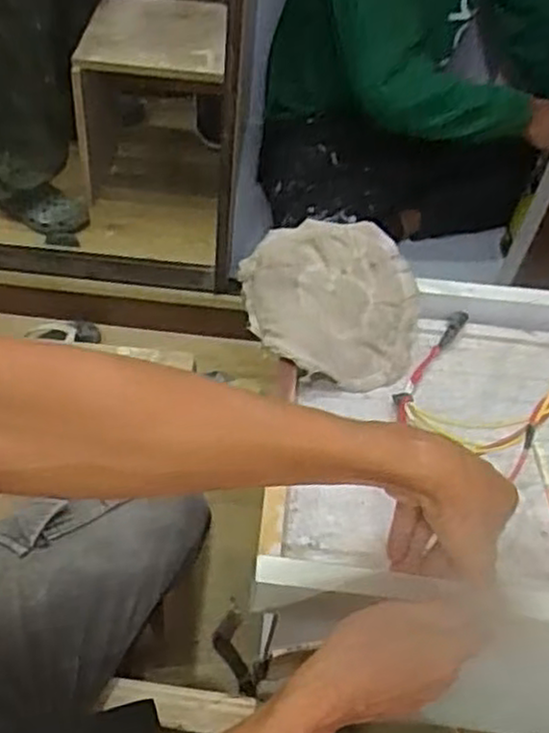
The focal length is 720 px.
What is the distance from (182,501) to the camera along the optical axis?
61.9cm

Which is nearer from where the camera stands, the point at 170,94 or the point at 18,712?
the point at 18,712

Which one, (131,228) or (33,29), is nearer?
(33,29)

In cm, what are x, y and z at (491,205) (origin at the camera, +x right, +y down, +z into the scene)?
(41.5, -30.0, 152.6)

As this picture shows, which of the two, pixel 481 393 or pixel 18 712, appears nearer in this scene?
pixel 18 712

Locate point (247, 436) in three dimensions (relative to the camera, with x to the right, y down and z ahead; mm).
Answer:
(-14, 36, 355)

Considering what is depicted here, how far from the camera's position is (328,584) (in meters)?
0.499

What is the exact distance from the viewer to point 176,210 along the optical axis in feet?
5.692

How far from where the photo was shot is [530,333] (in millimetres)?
741

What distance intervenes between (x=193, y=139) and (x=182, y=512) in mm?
1472

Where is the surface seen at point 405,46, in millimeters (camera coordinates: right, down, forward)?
(197, -489, 1255)

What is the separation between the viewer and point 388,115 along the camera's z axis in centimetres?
129.3

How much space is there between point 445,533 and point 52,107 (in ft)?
4.490

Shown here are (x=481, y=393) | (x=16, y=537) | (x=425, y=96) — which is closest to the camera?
(x=16, y=537)

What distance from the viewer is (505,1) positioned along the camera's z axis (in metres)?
1.511

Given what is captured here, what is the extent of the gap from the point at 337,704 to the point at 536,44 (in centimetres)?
149.6

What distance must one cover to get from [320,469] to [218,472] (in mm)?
62

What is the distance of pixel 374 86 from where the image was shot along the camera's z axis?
1.253 metres

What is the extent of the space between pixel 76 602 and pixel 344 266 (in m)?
0.401

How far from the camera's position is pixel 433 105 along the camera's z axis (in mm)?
1281

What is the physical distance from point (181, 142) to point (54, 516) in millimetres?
1502

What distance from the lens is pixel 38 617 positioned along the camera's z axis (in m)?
0.511

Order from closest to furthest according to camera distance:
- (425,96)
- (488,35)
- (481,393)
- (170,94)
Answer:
(481,393), (425,96), (488,35), (170,94)
